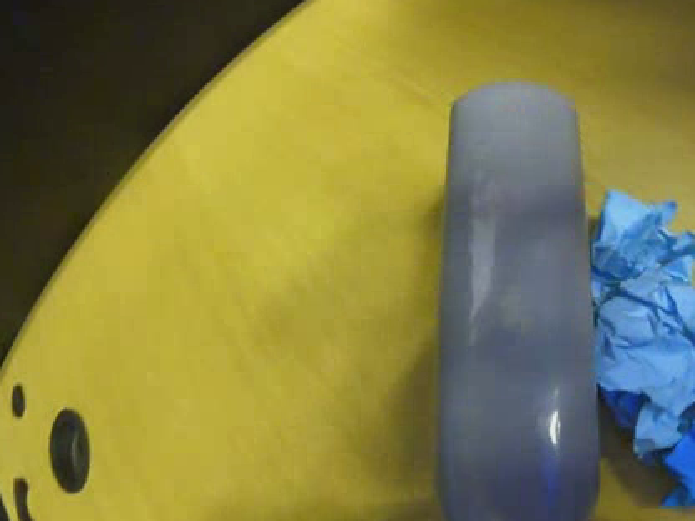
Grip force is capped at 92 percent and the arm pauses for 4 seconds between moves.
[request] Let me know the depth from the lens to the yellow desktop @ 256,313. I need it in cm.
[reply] 20.1 cm.
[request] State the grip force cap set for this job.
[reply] The grip force is capped at 92 percent.
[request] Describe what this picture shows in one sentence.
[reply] A long, smooth grey object lies next to crumpled blue paper on a yellow surface with a curved edge, with a dark area beyond the edge and some dark holes or marks at the lower left.
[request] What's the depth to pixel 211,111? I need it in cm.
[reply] 27.4 cm.
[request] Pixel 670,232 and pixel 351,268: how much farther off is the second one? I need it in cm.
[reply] 6.3 cm.
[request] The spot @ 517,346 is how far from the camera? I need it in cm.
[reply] 10.4 cm.
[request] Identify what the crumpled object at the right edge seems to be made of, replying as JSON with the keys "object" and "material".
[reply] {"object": "crumpled blue object", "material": "paper"}
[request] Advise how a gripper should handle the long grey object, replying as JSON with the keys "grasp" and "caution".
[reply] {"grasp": "close the fingers across its narrow width, near the middle of its length", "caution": "the surface looks smooth and shiny, so grip firmly enough to stop it slipping and avoid knocking what lies beside it"}
